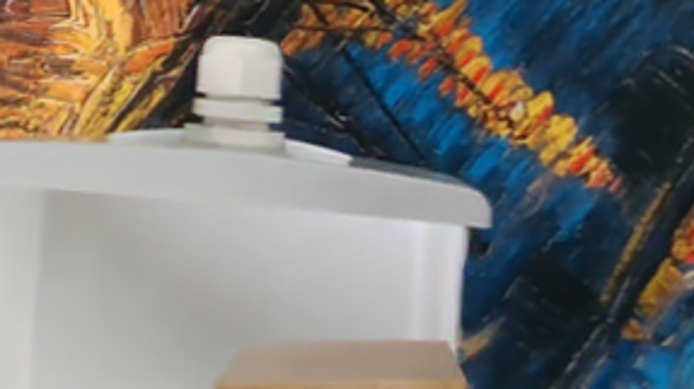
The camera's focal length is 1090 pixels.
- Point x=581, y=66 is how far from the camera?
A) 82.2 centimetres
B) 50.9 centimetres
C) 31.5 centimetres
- B
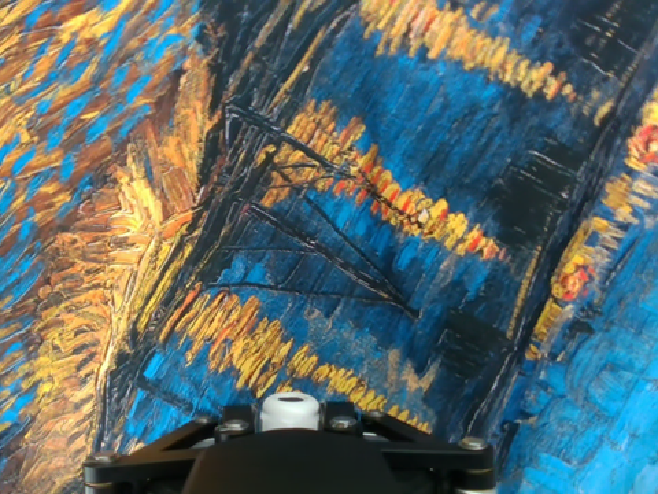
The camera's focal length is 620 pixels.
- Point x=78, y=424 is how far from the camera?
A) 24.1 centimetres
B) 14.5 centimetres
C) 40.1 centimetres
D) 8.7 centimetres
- C
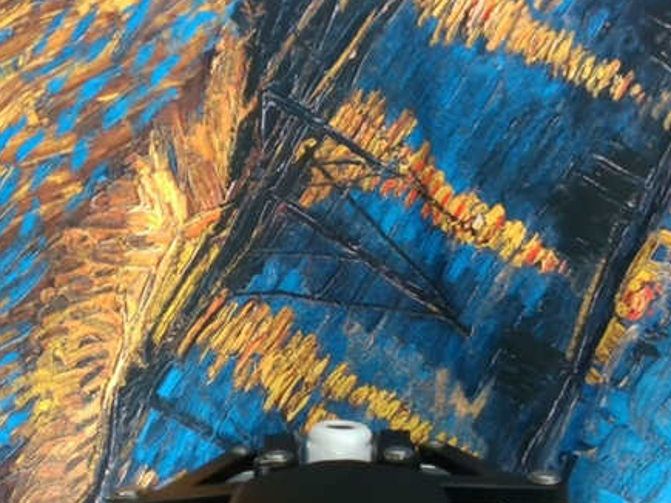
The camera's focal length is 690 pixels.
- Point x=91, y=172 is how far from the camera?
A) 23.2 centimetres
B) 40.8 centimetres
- B
